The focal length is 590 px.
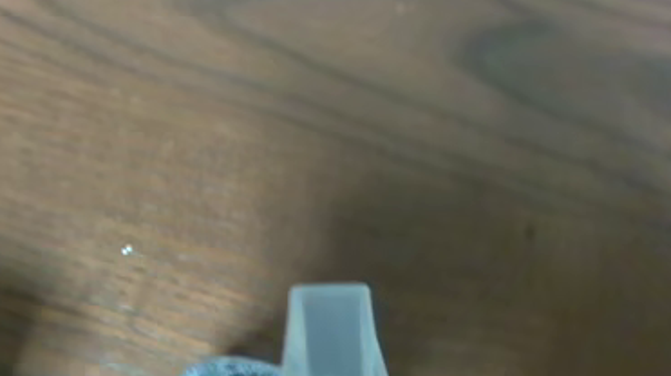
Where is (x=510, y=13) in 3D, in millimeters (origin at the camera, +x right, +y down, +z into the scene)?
(87, -88, 314)

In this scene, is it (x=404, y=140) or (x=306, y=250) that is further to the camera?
(x=404, y=140)

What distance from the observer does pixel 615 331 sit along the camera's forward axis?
0.271 meters

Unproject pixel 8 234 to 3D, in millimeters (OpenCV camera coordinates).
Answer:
(-145, 20, 245)

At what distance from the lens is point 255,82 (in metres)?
0.284

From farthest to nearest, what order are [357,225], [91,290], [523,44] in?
[523,44] > [357,225] > [91,290]

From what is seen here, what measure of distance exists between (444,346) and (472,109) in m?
0.114

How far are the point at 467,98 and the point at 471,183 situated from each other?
4.3 centimetres

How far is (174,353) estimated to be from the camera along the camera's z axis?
24.0 centimetres

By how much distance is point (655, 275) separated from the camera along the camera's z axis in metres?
0.281

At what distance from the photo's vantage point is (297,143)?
277 millimetres

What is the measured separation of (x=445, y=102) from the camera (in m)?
0.294

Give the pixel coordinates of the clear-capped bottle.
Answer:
[326, 360]

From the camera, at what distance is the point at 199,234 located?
25.7cm

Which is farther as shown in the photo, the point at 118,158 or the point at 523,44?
the point at 523,44

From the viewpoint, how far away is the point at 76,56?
0.275 metres

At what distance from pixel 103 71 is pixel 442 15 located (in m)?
0.170

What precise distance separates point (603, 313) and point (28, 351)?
0.827 feet
